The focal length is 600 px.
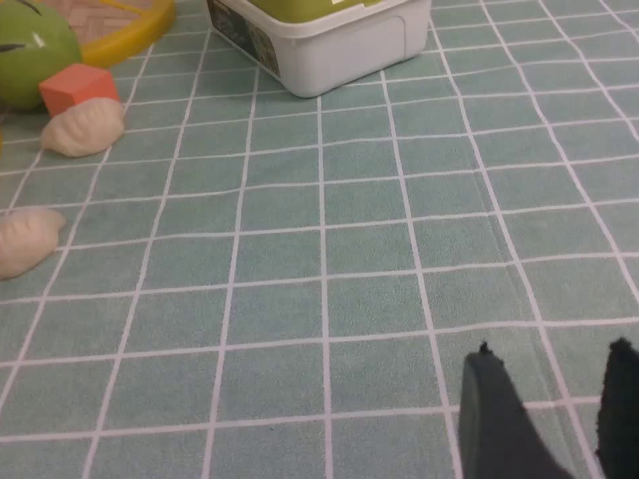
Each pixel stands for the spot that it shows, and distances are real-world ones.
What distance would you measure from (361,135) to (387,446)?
0.22 m

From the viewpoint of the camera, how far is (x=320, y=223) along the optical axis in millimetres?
337

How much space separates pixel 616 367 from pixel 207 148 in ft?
1.08

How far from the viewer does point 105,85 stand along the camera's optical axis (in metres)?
0.42

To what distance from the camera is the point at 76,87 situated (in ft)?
1.34

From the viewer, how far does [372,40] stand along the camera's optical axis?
0.44 m

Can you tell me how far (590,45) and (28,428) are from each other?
0.45 metres

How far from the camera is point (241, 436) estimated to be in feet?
0.79

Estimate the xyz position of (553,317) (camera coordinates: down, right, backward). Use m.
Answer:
(0.035, 0.105, -0.275)

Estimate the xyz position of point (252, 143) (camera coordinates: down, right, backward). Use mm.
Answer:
(-65, -45, -406)

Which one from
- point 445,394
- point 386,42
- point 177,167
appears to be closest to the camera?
point 445,394

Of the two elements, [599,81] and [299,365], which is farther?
[599,81]

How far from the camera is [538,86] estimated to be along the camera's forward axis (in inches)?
16.83

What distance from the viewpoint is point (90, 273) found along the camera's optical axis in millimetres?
321

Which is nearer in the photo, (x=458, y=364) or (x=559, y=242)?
(x=458, y=364)

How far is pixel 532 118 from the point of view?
398 mm

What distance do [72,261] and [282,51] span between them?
7.97 inches

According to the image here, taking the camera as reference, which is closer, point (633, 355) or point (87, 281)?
point (633, 355)

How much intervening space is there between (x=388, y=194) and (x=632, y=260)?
0.13 meters

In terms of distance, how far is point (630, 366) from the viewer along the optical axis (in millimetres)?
110

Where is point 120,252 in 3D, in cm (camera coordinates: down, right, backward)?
(0.7, -11.0, -33.2)

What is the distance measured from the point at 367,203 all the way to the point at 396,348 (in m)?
0.10

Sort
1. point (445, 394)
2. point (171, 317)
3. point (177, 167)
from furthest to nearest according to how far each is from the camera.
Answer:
1. point (177, 167)
2. point (171, 317)
3. point (445, 394)
